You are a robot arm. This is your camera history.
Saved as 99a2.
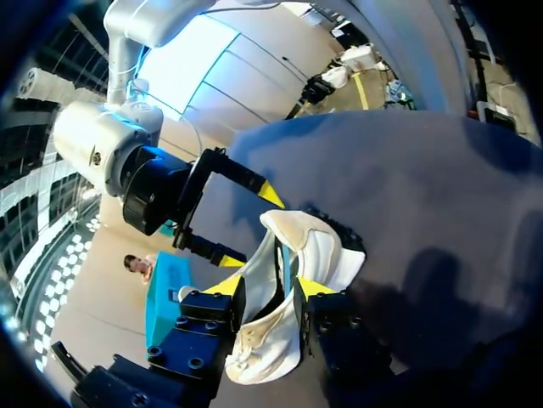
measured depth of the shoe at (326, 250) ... 6.4 inches.
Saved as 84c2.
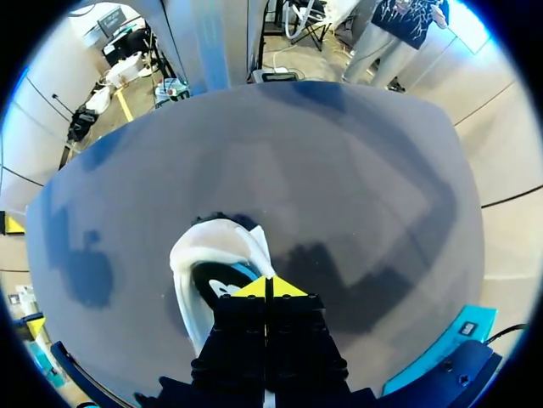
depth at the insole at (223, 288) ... 4.7 inches.
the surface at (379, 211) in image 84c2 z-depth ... 9.3 inches.
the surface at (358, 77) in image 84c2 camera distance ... 42.1 inches.
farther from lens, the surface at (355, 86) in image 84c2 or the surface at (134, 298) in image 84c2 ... The surface at (355, 86) in image 84c2.
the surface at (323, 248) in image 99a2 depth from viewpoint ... 6.4 inches.
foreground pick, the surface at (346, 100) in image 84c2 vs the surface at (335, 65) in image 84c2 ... The surface at (346, 100) in image 84c2.
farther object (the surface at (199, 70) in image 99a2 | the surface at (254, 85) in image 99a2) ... The surface at (254, 85) in image 99a2.
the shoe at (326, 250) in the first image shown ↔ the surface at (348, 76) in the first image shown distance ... 93.2 inches.
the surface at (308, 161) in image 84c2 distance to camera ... 9.5 inches.
